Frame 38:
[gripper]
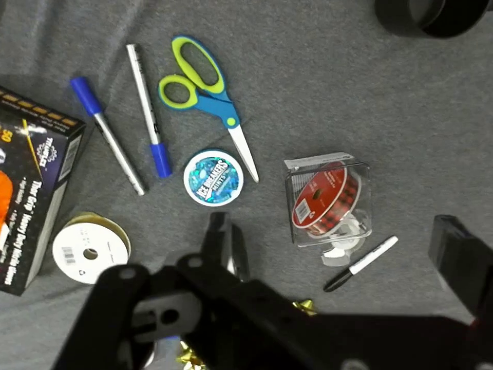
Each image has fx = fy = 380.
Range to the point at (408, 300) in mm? 616
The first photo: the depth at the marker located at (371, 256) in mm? 567
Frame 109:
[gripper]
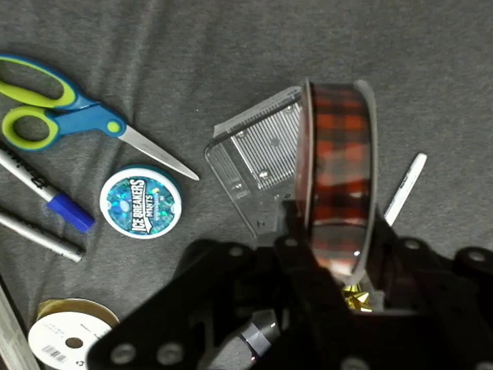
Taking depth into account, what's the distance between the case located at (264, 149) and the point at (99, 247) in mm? 209
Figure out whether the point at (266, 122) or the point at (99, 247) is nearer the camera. point at (266, 122)
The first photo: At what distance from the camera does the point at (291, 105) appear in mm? 484
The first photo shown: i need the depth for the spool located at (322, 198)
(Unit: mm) 447
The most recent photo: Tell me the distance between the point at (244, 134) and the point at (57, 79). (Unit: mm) 166
